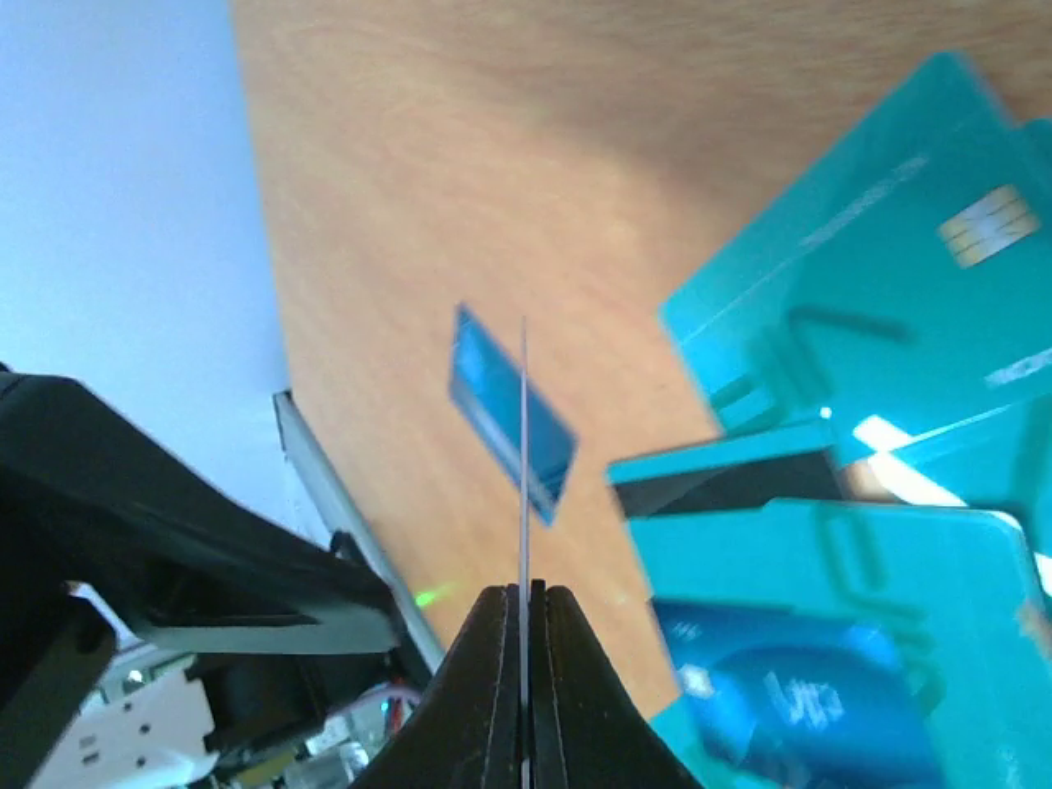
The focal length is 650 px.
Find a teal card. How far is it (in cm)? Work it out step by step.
Position in the image: (881, 295)
Opposite edges: (792, 186), (993, 407)
Size in pixels = √((993 − 792)² + (407 − 186)²) = 299 px
True size ≈ 5.4 cm
Distance = focal length × true size ÷ size in pixels = 650 × 5.4 ÷ 299 = 11.7 cm
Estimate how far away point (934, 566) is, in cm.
12.2
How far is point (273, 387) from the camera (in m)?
0.71
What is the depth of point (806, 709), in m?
0.16
